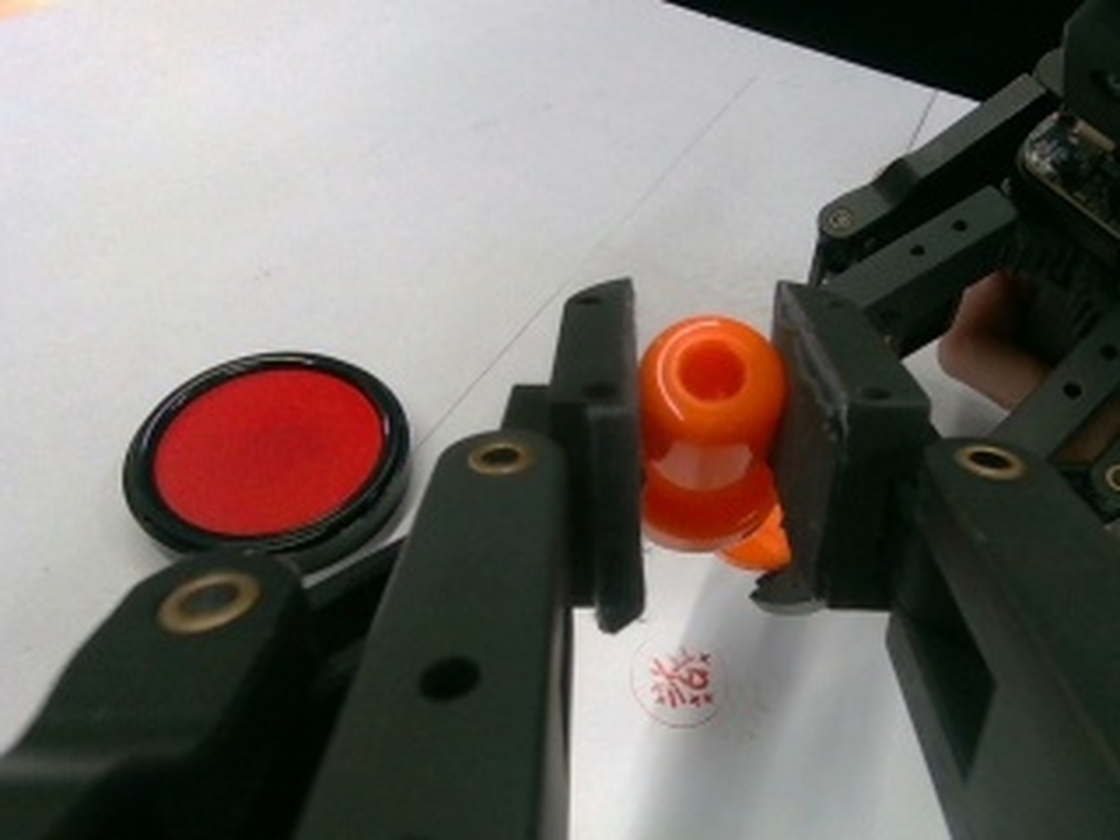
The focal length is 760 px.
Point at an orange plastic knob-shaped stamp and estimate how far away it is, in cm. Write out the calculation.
Location: (708, 362)
Edges: (712, 316), (712, 547)
Span in pixels = 547 - 316 = 231 px
Physical span ≈ 3.1 cm
Distance from the camera = focal length · physical span / span in pixels = 760 · 3.1 / 231 = 10.2 cm
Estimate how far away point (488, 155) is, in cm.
32.4
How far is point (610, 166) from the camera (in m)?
0.333
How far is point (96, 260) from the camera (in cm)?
24.8
